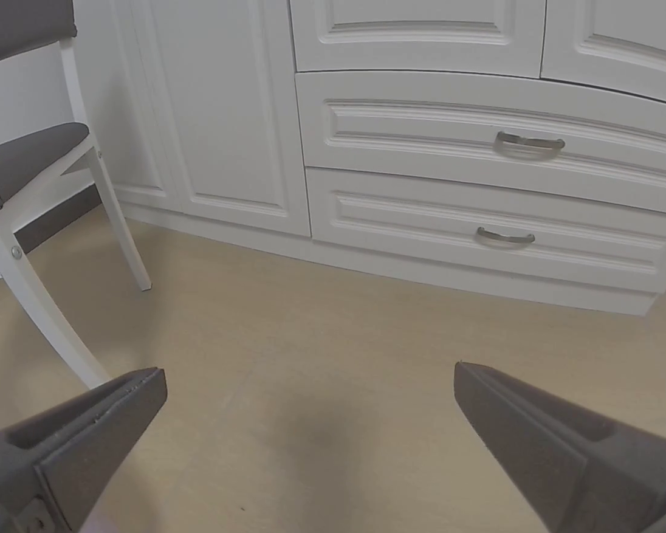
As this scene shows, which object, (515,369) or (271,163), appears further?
(271,163)

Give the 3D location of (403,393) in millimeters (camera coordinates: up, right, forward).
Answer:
(-213, 119, 518)

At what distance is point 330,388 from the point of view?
0.530 metres

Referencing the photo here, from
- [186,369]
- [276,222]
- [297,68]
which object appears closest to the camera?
[297,68]

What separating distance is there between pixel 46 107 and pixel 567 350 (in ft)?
5.353

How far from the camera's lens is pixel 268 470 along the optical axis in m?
0.425

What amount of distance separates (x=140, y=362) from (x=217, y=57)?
2.055ft

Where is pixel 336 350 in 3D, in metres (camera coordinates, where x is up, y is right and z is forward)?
(-0.157, 0.008, 0.591)

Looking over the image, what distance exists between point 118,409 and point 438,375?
551 millimetres

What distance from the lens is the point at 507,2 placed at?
1.042 ft

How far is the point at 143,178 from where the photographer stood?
0.800 meters

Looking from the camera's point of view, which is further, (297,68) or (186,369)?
(186,369)

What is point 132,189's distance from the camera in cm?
85.1

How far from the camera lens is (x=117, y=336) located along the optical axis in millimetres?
602

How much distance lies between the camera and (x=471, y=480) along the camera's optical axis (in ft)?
1.310

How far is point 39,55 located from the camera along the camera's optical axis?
644mm

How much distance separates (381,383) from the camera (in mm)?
536

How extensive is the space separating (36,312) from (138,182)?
686mm

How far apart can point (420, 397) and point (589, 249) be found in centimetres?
41.1

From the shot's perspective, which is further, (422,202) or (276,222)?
(276,222)

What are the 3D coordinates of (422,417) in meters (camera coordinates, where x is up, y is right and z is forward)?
(-0.241, 0.143, 0.483)

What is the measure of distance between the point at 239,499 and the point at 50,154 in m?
0.538

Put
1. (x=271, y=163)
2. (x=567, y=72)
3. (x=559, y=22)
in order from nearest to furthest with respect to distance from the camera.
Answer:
(x=559, y=22) < (x=567, y=72) < (x=271, y=163)
